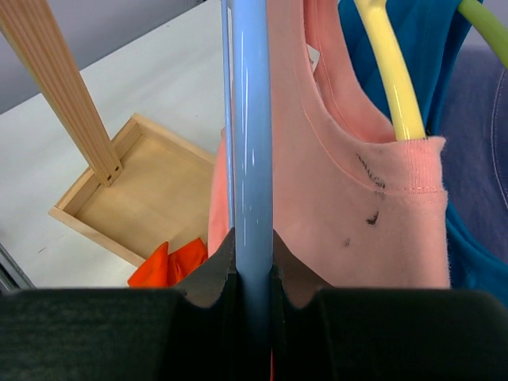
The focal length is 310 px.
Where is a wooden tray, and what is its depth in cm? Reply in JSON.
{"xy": [155, 204], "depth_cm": 58.9}
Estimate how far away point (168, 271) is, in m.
0.470
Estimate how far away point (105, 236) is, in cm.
51.3
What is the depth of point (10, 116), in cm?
61.3
